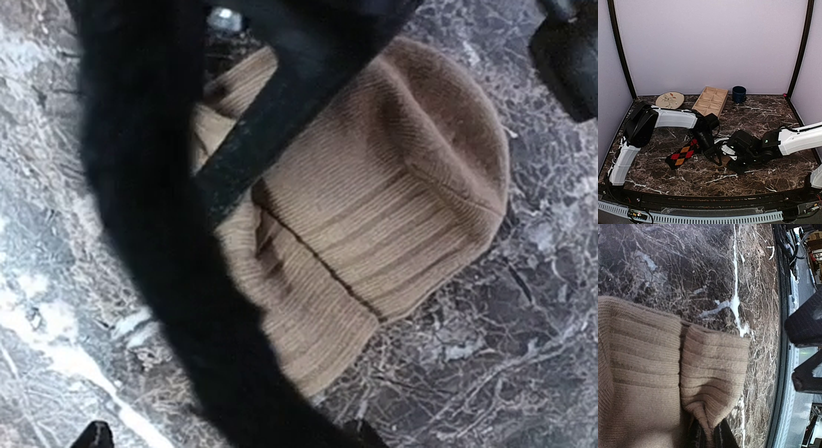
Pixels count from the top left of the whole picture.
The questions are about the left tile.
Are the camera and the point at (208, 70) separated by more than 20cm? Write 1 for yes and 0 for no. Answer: 0
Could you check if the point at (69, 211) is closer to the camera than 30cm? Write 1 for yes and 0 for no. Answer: 1
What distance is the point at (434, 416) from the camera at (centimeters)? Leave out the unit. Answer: 16.3
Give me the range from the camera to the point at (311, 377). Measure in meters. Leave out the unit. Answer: 0.135
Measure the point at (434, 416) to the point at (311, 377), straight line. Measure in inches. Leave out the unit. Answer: 2.3
